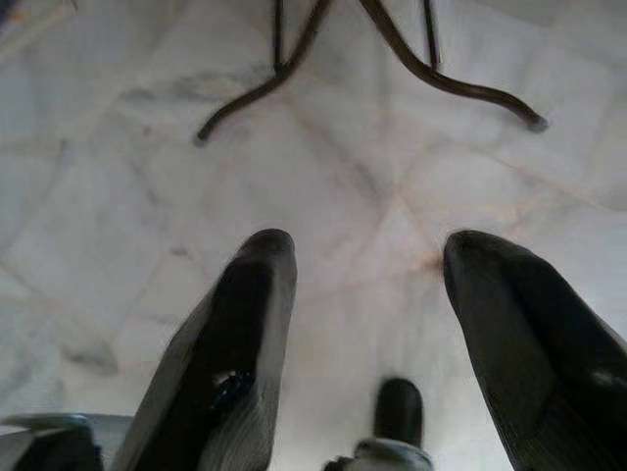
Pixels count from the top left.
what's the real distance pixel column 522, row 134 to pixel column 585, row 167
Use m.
0.114 m
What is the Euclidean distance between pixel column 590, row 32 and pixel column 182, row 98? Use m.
0.862 m
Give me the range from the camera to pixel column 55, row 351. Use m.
0.737 m
